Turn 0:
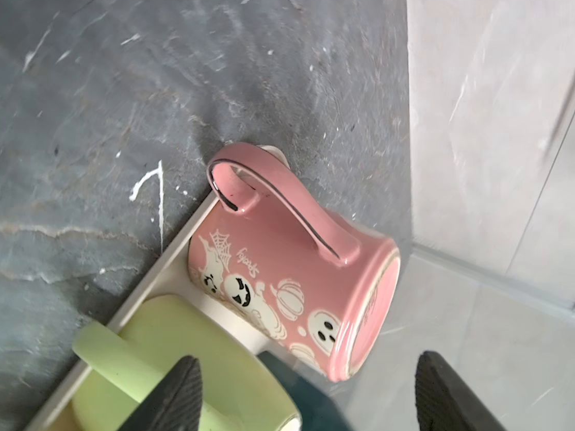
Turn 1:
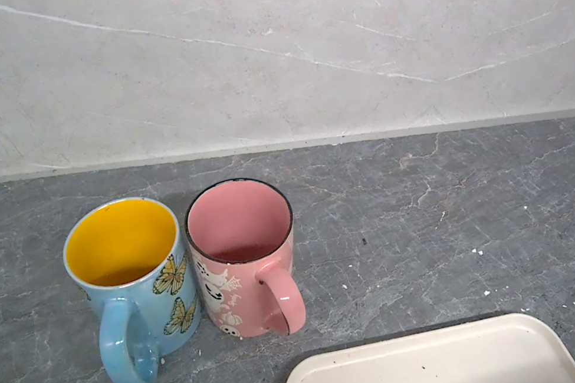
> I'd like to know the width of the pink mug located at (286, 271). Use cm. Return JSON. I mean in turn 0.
{"result_cm": 8.2}
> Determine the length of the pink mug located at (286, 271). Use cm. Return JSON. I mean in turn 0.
{"result_cm": 13.4}
